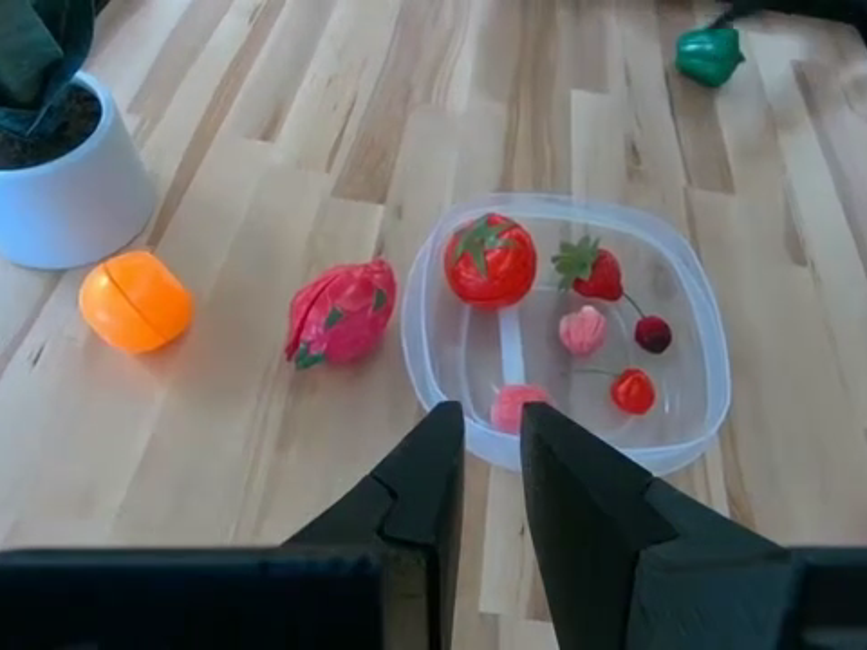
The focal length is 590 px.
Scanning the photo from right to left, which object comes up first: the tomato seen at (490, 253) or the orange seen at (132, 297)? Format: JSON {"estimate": "the tomato"}
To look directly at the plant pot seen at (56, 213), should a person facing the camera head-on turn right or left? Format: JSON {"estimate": "right"}
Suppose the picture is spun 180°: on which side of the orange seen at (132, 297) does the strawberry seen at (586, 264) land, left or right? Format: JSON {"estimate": "left"}
